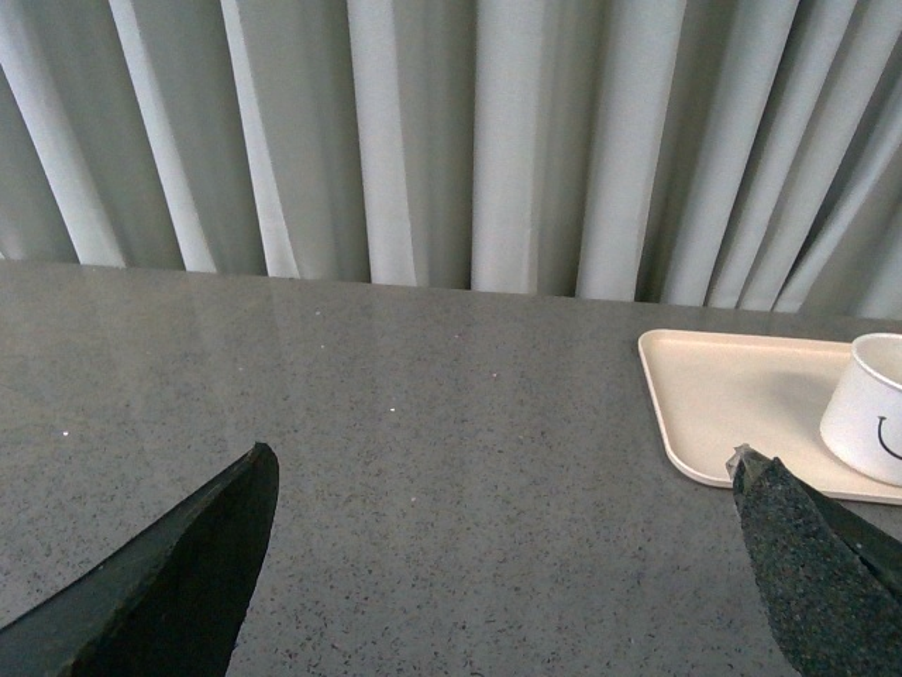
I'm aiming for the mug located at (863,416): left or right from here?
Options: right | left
right
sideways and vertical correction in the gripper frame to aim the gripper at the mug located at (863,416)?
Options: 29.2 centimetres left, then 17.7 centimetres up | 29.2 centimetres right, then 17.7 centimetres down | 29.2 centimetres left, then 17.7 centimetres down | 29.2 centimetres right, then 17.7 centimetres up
29.2 centimetres right, then 17.7 centimetres down
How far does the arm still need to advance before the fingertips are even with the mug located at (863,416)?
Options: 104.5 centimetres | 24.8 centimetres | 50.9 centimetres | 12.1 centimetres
24.8 centimetres
